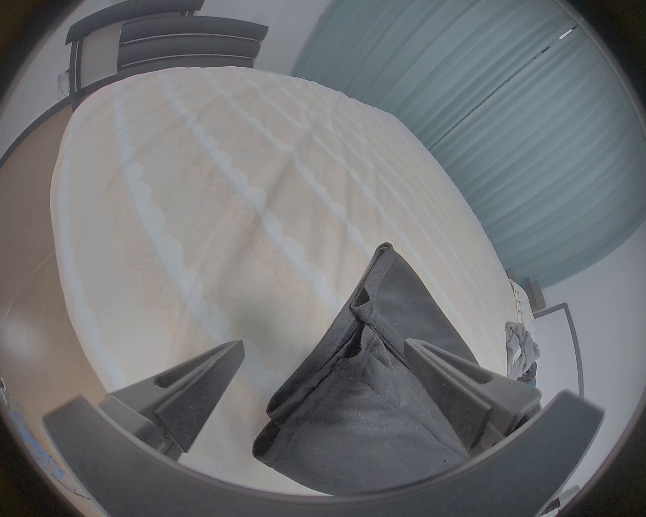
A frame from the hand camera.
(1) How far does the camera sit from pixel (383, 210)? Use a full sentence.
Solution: In this image, the depth of pixel (383, 210) is roughly 233 mm.
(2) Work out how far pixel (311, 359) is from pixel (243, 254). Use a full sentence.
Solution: The 3D distance between pixel (311, 359) and pixel (243, 254) comes to 86 mm.
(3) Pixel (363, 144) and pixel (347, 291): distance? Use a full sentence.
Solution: The 3D distance between pixel (363, 144) and pixel (347, 291) comes to 312 mm.
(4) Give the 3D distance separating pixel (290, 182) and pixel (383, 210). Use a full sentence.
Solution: The distance from pixel (290, 182) to pixel (383, 210) is 136 mm.
